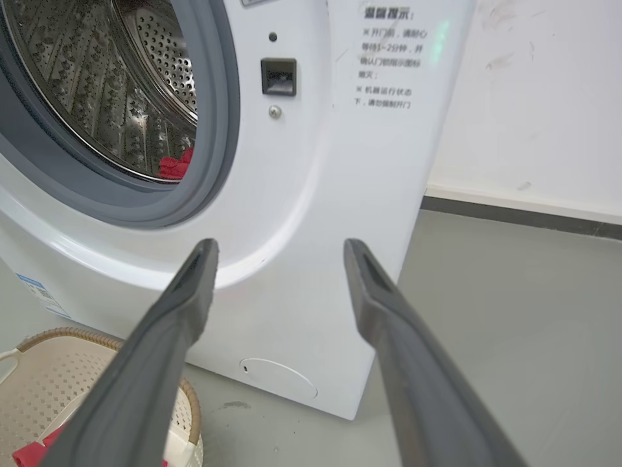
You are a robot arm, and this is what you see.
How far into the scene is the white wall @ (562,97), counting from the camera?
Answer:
about 654 mm
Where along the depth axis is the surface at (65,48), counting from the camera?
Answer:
about 480 mm
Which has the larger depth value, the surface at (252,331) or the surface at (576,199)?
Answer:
the surface at (576,199)
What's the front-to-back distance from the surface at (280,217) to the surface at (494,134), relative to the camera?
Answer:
about 467 mm
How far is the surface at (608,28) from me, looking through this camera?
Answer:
about 565 mm
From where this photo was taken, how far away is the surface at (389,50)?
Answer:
about 160 mm
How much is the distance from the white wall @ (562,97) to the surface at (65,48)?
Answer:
about 926 mm
